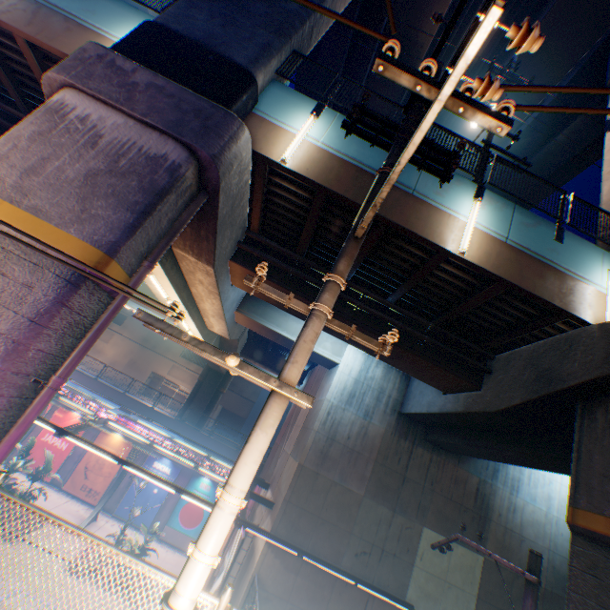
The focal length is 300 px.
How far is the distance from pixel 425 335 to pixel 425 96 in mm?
9458

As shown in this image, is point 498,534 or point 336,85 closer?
point 336,85

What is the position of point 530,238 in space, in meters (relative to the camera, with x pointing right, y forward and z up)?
(6.10, 8.26, 1.79)

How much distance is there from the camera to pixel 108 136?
242 inches

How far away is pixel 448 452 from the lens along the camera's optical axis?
1479cm

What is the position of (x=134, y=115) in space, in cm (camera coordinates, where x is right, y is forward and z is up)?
(-355, 636, 394)

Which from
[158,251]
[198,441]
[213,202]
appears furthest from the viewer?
[198,441]

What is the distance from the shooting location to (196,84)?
7.03 meters

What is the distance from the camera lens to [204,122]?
6605 mm

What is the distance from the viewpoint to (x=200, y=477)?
22.7m

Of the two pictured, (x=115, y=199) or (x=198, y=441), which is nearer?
(x=115, y=199)

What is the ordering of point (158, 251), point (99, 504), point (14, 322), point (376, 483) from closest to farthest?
point (14, 322), point (158, 251), point (376, 483), point (99, 504)

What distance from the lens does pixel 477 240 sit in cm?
796

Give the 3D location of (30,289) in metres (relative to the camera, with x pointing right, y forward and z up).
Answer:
(-4.51, 5.00, 0.26)

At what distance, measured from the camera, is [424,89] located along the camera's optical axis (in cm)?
213

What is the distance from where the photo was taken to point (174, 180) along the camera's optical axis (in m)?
6.25

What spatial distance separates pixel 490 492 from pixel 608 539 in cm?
1020

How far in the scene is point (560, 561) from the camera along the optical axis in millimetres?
14031

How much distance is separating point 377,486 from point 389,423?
276cm

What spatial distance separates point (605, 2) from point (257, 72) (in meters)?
16.1

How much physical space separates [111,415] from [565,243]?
61.4 feet

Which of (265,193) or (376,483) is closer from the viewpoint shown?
(265,193)

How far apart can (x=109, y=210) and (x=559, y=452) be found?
40.6ft
